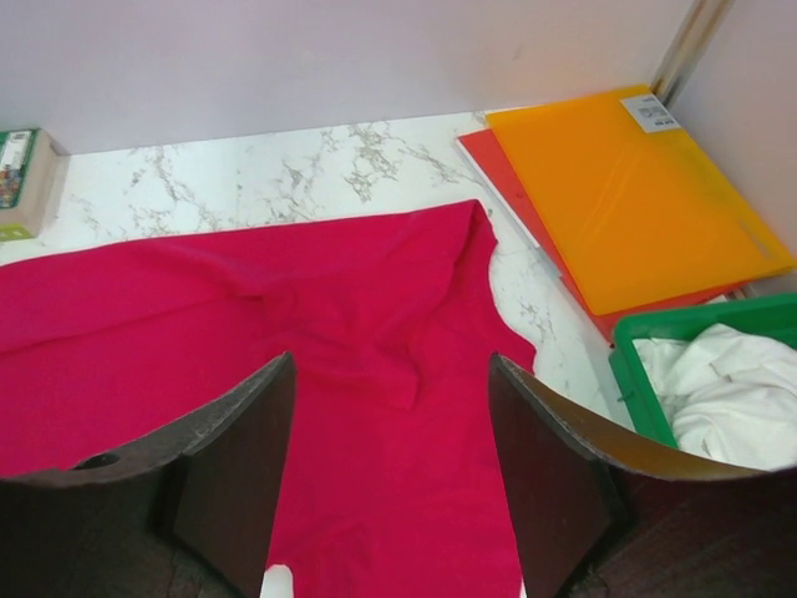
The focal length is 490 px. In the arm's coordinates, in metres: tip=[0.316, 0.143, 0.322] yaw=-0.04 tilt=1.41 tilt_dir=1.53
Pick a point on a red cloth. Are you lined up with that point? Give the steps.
Red cloth: pixel (122, 335)
Spot straight below the gripper: (404, 511)
Gap right in the picture ≈ -0.283 m
Gap up in the picture ≈ 0.168 m
Picture right, in the arm's axes = (cos(yaw), sin(yaw)) = (cos(-0.04), sin(-0.04)) = (0.999, -0.040)
Picture up, in the arm's axes = (-sin(yaw), cos(yaw)) = (0.040, 0.999)
Move = gap right · picture right + gap up · picture up = -0.283 · (0.999, -0.040) + 0.168 · (0.040, 0.999) = (-0.276, 0.179) m
Target = tip + move = (0.316, 0.143) + (-0.276, 0.179) = (0.040, 0.322) m
Length of the move = √((-0.276)² + 0.179²) = 0.329 m
Lined up (within 0.02 m)? 0.329 ≥ 0.02, so no
